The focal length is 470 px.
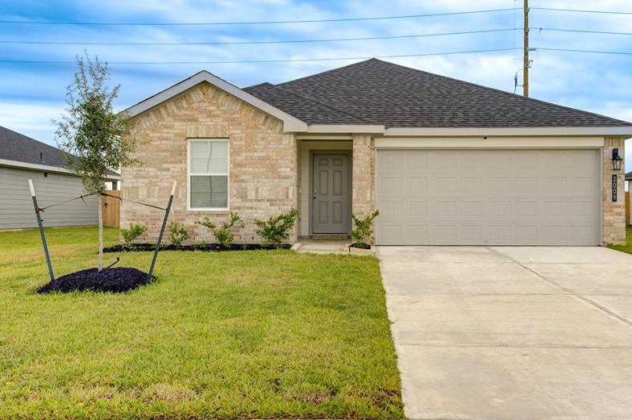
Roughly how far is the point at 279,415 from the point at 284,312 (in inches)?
90.8

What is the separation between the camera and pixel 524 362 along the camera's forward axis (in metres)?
3.74

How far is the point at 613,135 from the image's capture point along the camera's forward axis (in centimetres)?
1080

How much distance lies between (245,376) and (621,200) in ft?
36.4

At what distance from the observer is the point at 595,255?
9619 millimetres

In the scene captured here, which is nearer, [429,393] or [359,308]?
[429,393]

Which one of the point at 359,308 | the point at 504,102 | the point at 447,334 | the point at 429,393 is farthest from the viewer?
the point at 504,102

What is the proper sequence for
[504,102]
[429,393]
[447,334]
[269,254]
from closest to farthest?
[429,393] → [447,334] → [269,254] → [504,102]

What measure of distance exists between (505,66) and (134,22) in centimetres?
1889

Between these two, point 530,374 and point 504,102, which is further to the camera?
point 504,102

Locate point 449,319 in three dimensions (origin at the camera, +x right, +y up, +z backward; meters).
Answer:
(1.47, -1.20, -5.06)

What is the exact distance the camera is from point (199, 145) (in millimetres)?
11349

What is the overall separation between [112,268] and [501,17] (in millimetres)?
20516

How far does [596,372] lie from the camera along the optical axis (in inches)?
137

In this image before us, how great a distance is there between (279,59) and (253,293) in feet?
72.6

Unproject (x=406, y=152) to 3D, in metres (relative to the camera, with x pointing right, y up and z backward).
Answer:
(2.28, 1.43, -11.53)

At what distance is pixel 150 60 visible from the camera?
87.0 feet

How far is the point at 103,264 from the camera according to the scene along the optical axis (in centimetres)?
902

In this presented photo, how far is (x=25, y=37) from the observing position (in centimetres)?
2367

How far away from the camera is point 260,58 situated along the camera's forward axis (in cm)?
2585

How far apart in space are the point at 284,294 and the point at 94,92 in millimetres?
3689

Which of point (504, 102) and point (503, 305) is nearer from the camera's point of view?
point (503, 305)

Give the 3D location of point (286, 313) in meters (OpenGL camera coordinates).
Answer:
(-0.31, -1.12, -5.15)
